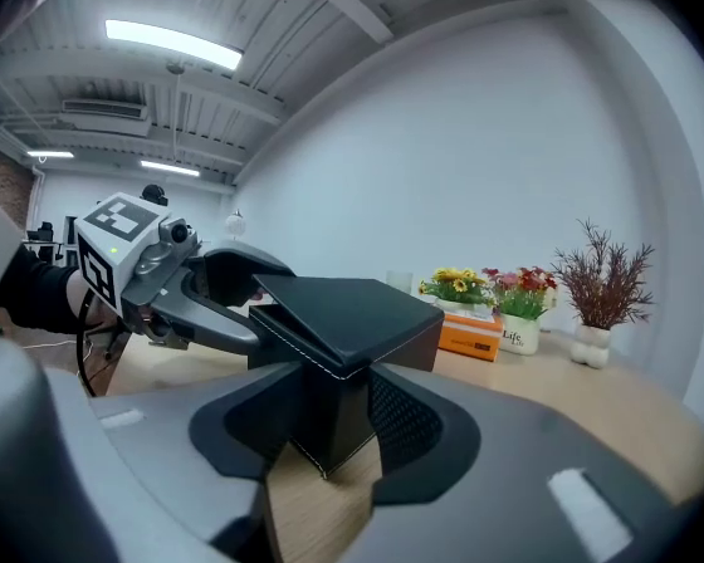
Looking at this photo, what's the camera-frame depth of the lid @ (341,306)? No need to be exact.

About 16 cm.

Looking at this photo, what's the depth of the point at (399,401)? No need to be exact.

About 8 cm.

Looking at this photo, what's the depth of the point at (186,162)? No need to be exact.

About 258 cm.

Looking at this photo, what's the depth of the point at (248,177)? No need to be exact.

About 266 cm.

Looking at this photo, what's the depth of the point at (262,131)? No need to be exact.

About 222 cm.

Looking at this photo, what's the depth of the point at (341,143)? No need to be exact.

About 130 cm.

